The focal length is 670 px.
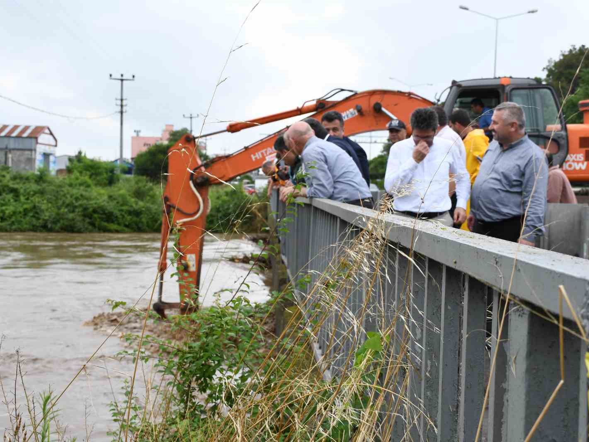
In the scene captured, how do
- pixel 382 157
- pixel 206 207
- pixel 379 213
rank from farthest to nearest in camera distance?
pixel 382 157, pixel 206 207, pixel 379 213

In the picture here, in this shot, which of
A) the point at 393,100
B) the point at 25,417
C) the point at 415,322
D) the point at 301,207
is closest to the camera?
the point at 415,322

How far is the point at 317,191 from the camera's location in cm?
565

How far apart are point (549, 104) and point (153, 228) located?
22019 millimetres

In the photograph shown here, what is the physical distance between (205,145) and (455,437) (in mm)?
6763

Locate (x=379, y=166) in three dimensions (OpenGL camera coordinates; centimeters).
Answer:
(822, 534, -6513)

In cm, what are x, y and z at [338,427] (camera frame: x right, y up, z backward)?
(15, -72, -234)

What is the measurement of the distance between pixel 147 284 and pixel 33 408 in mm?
9527

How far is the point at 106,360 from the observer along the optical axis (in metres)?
6.47

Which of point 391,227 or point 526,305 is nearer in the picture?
point 526,305

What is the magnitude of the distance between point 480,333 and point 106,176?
39.2 meters

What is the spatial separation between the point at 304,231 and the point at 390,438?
14.9 ft

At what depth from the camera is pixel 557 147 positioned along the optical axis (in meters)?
10.0

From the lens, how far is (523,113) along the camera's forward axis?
4.83 metres

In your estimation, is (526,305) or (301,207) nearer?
(526,305)

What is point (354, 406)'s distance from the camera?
2.31 meters

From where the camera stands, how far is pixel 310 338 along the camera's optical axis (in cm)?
276

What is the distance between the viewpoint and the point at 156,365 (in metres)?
3.50

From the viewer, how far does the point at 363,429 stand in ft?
6.76

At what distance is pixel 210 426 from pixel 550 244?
15.6ft

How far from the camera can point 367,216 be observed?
9.32 ft

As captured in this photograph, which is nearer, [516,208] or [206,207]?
[516,208]

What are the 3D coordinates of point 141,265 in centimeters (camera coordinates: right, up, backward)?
(-352, -103, -1550)
